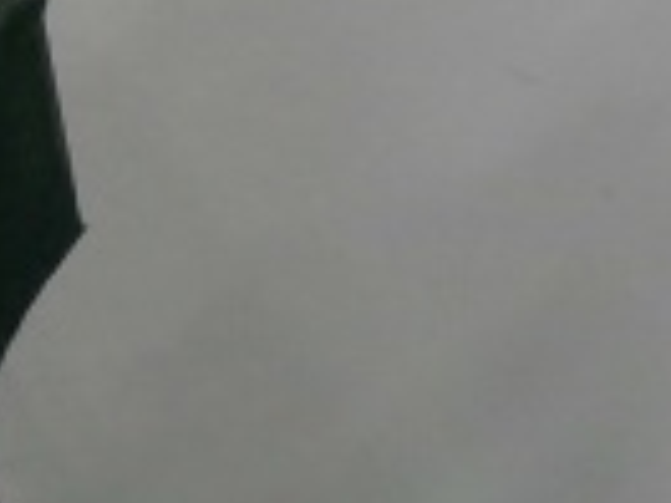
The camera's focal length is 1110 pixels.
**depth from camera for the spot at (470, 38)
a) 98 millimetres
b) 193 millimetres
c) 138 millimetres**
b

**depth from camera for the spot at (500, 99)
a) 189 millimetres
b) 303 millimetres
c) 118 millimetres**
a

**depth from camera for the spot at (521, 434)
a) 169 millimetres
b) 334 millimetres**
a

